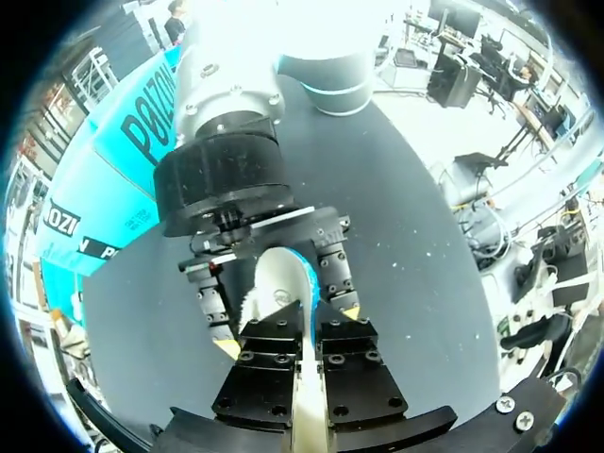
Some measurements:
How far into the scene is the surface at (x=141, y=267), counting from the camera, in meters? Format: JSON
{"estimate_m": 0.200}

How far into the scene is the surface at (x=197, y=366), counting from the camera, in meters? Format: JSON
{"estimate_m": 0.157}

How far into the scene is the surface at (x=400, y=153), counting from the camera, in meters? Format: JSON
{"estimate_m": 0.232}

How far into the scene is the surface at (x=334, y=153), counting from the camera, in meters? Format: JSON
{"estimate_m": 0.235}

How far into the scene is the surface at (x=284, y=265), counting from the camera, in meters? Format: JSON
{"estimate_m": 0.119}

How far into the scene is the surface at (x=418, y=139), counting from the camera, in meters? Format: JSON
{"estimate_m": 1.172}

